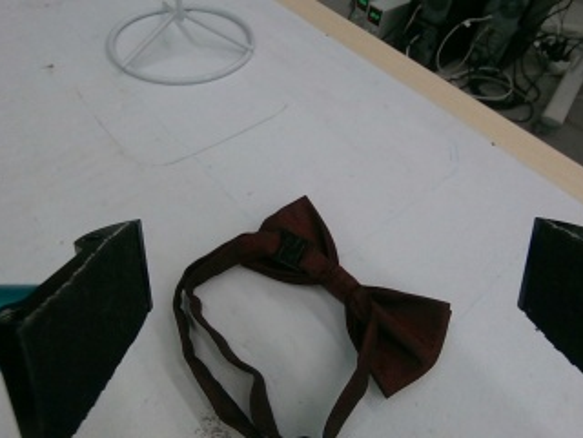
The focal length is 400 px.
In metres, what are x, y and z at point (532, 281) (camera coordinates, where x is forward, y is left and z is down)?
(0.092, -0.056, 0.015)

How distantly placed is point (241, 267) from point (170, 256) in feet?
0.143

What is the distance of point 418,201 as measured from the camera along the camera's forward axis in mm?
280

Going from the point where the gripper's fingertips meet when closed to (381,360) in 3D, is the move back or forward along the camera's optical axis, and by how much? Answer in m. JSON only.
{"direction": "forward", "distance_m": 0.087}

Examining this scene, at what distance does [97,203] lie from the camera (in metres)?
0.258

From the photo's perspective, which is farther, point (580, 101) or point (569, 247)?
point (580, 101)

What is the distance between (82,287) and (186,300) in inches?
6.29

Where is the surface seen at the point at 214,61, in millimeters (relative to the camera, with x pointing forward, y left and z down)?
(364, 71, -145)

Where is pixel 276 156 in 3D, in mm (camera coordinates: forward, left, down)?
(297, 12, -47)

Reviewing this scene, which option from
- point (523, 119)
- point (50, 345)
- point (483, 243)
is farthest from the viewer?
point (523, 119)

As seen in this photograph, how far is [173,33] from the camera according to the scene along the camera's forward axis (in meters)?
0.387

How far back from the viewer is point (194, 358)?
196 millimetres

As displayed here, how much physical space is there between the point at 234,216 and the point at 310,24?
0.271m

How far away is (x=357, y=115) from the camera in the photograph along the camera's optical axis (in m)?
0.332

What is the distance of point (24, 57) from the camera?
0.348 m

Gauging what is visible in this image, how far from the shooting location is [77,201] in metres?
0.259

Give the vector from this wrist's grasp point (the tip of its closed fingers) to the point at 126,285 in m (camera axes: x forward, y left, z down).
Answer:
(-0.030, 0.043, 0.008)

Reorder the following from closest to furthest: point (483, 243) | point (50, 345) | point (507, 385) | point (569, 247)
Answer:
point (50, 345)
point (569, 247)
point (507, 385)
point (483, 243)

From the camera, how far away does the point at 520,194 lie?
0.290 m

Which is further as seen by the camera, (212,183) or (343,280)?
(212,183)

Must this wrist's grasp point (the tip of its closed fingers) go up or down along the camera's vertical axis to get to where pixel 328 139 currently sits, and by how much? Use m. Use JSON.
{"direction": "up", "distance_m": 0.069}

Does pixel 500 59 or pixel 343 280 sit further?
pixel 500 59

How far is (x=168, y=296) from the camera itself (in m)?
0.223

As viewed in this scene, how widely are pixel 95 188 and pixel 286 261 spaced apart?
14.4cm

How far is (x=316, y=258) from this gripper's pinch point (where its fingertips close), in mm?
110

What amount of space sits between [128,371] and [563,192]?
31.6 cm

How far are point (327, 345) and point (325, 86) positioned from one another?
0.235 metres
